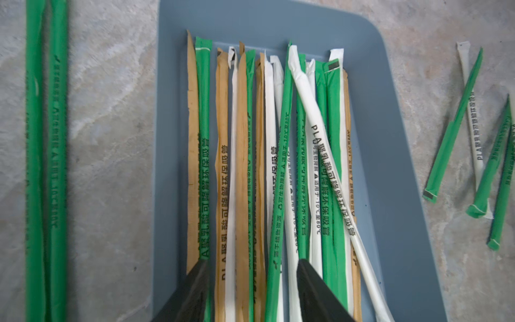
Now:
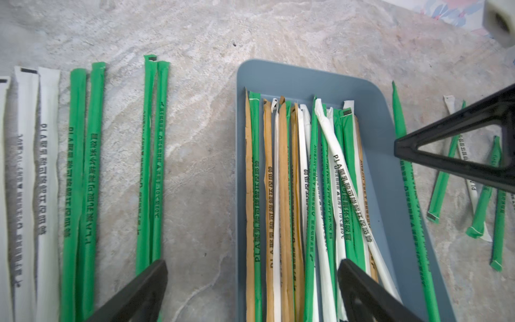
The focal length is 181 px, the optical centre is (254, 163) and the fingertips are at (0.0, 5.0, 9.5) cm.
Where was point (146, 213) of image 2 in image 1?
[38, 223]
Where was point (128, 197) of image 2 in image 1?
[13, 200]
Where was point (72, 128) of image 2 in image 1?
out of view
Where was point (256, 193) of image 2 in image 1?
[204, 183]
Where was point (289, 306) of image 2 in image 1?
out of view
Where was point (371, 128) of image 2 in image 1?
[364, 87]
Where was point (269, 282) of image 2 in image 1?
[220, 298]
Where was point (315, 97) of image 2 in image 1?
[289, 44]
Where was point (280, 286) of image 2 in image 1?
[234, 302]
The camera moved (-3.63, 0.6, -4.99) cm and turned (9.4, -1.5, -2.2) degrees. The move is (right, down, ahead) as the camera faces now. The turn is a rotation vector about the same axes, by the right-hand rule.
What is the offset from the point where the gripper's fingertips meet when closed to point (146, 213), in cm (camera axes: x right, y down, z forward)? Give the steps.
Same point in image 1: (38, 223)
Lens distortion: small
Without the rotation = (38, 223) rotated by (-9.4, 1.5, 2.2) degrees = (33, 247)
Disparity in x = 33 − 146 = -113 px
Pixels from centre = 33 − 254 = -221 px
Depth = (focal length × move right − pixels from centre × move ahead) / disparity = (181 × (-3.63) − (-221) × (-4.99)) / (-113) = (-657.03 − 1102.79) / (-113) = -1759.82 / (-113) = 15.6 cm
Right of the camera ≈ -9.3 cm
Down from the camera ≈ 4.1 cm
From the fingertips = (right, down, depth) − fingertips = (-9.3, 4.1, 15.6) − (0.0, 5.0, 9.5) = (-9.3, -0.9, 6.1) cm
Between the fingers? no
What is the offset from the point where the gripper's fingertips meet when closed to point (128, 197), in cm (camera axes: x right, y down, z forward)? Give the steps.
Same point in image 1: (13, 200)
Lens distortion: small
Without the rotation = (13, 200) rotated by (-9.4, 1.5, 2.2) degrees = (14, 221)
Disparity in x = 14 − 128 = -114 px
Pixels from centre = 14 − 254 = -240 px
Depth = (focal length × move right − pixels from centre × move ahead) / disparity = (181 × (-3.63) − (-240) × (-4.99)) / (-114) = (-657.03 − 1197.6) / (-114) = -1854.63 / (-114) = 16.3 cm
Right of the camera ≈ -11.3 cm
Down from the camera ≈ 2.9 cm
From the fingertips = (right, down, depth) − fingertips = (-11.3, 2.9, 16.3) − (0.0, 5.0, 9.5) = (-11.3, -2.1, 6.8) cm
Between the fingers? no
